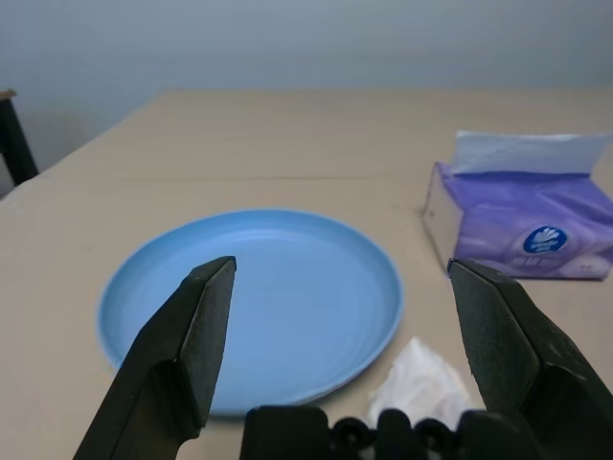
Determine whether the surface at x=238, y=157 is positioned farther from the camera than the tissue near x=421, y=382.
Yep.
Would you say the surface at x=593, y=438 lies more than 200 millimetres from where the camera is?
Nope.
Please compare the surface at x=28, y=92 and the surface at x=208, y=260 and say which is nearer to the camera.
The surface at x=208, y=260.
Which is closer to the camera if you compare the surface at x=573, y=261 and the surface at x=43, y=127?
The surface at x=573, y=261.
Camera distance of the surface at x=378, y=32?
1179 millimetres.
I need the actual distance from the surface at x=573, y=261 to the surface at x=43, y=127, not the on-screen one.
1649 millimetres.
